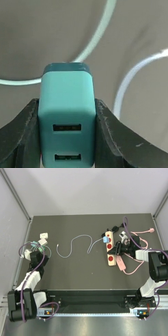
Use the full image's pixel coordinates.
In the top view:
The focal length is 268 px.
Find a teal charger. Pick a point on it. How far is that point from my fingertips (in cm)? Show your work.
Where the fingertips would meet: pixel (67, 105), depth ≈ 14.9 cm
Teal charger: pixel (65, 105), depth ≈ 11.6 cm
Forward = object depth - fingertip depth = 11.6 - 14.9 = -3.3 cm
Right of the fingertips ≈ -0.1 cm
Down from the fingertips ≈ -0.4 cm
Total distance = √(forward² + right² + down²) = √((-3.3)² + (-0.1)² + (-0.4)²) = 3.3 cm
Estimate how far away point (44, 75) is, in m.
0.14
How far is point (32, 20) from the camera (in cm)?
19.2
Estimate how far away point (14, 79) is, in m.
0.19
